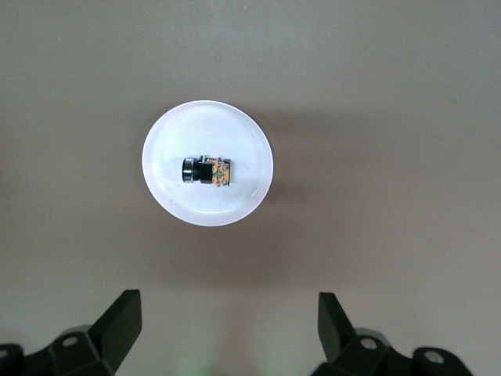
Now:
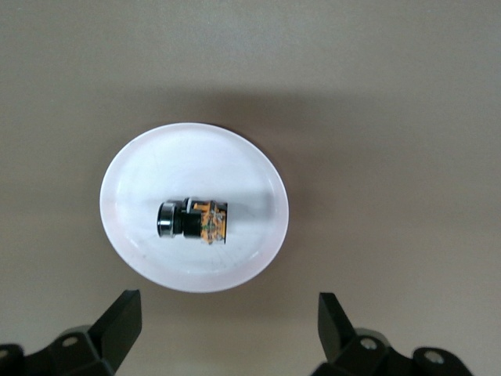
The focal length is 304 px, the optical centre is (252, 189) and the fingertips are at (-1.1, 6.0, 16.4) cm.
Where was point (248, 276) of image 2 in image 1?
[246, 213]
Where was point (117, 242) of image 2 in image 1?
[153, 189]
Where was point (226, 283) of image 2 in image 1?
[230, 219]
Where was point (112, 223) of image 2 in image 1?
[150, 175]
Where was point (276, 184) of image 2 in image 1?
[264, 144]
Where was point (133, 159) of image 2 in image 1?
[165, 128]
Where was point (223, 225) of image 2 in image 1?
[227, 173]
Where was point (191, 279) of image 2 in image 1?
[204, 217]
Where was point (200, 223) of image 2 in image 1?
[211, 171]
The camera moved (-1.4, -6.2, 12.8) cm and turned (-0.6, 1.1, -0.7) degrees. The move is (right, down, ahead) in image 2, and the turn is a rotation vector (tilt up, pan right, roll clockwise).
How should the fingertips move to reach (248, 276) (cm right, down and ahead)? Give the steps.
Match in image 1: (246, 213)
Lens distortion: small
With the camera's turn undone = (246, 213) rotated by (0.6, -1.1, 0.7) degrees = (240, 210)
Disparity in y = 210 - 276 = -66 px
Pixels from centre = 210 - 189 = 21 px
Depth = (focal length · move down - pixels from centre · move ahead) / disparity = (304 · (-6.2) - 21 · 12.8) / (-66) = (-1884.8 - 268.8) / (-66) = -2153.6 / (-66) = 32.6 cm
Right of the camera = (x - centre x) · depth / focal length = (248 - 252) · 32.6 / 304 = -0.4 cm
Down from the camera = (y - centre y) · depth / focal length = (276 - 189) · 32.6 / 304 = 9.3 cm
Offset = (right, down, depth) - fingertips = (-0.4, 9.3, 32.6) - (-1.1, 6.0, 16.4) = (0.7, 3.3, 16.2) cm
Is that point where the fingertips would close? no
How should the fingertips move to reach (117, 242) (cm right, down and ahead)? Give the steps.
Match in image 1: (153, 189)
Lens distortion: small
With the camera's turn undone = (153, 189) rotated by (0.6, -1.1, 0.7) degrees = (147, 185)
Disparity in y = 185 - 242 = -57 px
Pixels from centre = 185 - 189 = -4 px
Depth = (focal length · move down - pixels from centre · move ahead) / disparity = (304 · (-6.2) - (-4) · 12.8) / (-57) = (-1884.8 - (-51.2)) / (-57) = -1833.6 / (-57) = 32.2 cm
Right of the camera = (x - centre x) · depth / focal length = (117 - 252) · 32.2 / 304 = -14.3 cm
Down from the camera = (y - centre y) · depth / focal length = (242 - 189) · 32.2 / 304 = 5.6 cm
Offset = (right, down, depth) - fingertips = (-14.3, 5.6, 32.2) - (-1.1, 6.0, 16.4) = (-13.2, -0.4, 15.8) cm
Is that point where the fingertips would close? no
